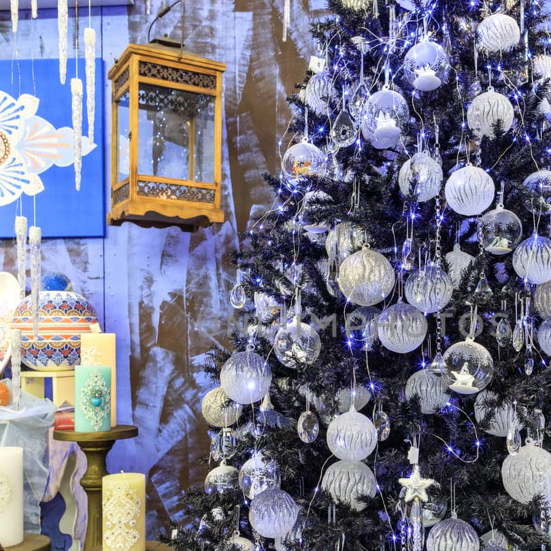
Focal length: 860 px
(1) How long is the embossed candle at [103, 359]? (Unit: m) Digits only.
Solution: 0.18
(2) open gripper how much for the embossed candle at [103, 359]? (Unit: m) Digits only.
Solution: 0.07
(3) How wide does the wooden lantern measure? (Unit: m) Digits only.
Solution: 0.21
(4) Depth estimate for the white pillar candle at [123, 515], please. (Unit: m) Digits only.
Solution: 1.41
